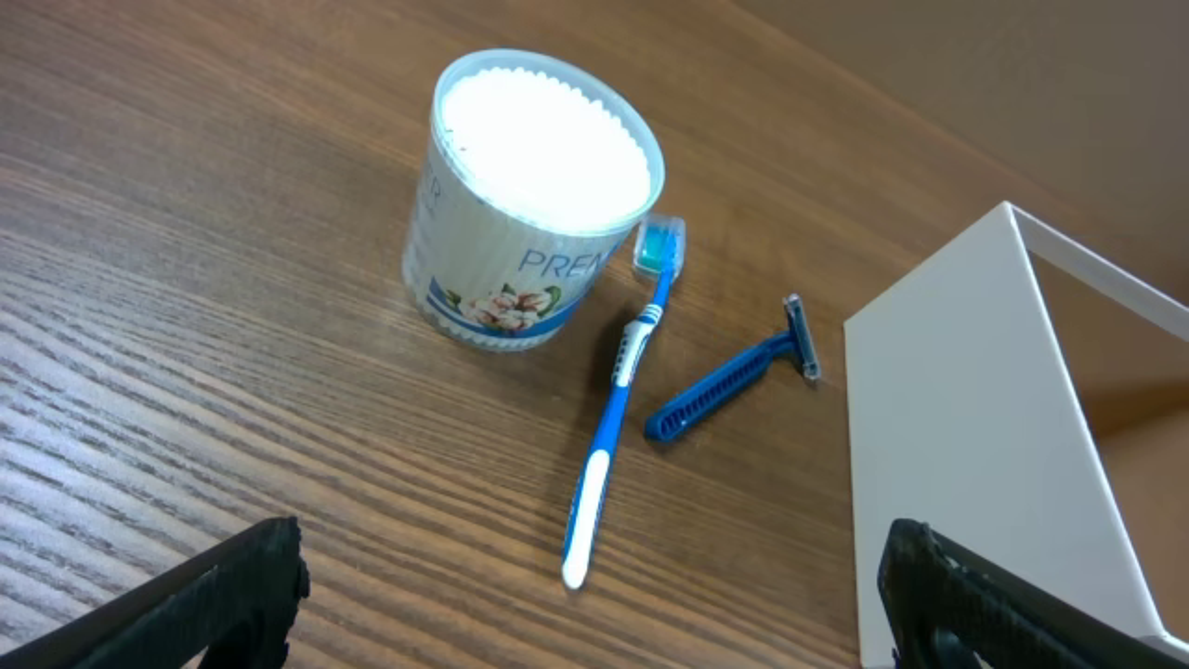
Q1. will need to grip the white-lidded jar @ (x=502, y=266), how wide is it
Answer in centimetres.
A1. The white-lidded jar @ (x=502, y=266): about 7.0 centimetres.

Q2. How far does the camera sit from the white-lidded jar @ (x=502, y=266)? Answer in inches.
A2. Approximately 7.8 inches.

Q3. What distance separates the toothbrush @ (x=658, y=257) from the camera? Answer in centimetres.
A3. 29.9 centimetres from the camera.

